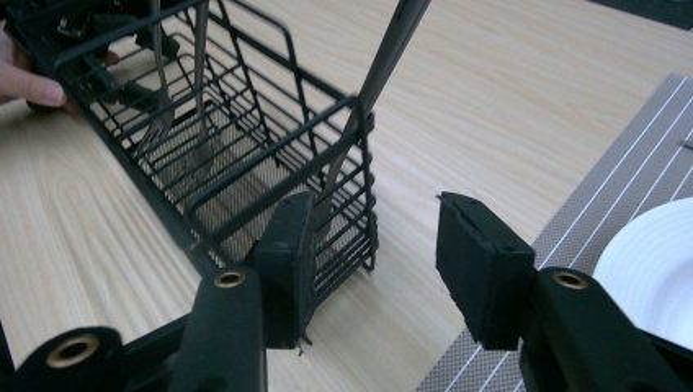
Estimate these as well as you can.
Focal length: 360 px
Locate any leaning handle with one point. [384, 57]
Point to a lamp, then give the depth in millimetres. I can't tell, because I don't see any lamp.
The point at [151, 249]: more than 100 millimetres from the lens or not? Yes.
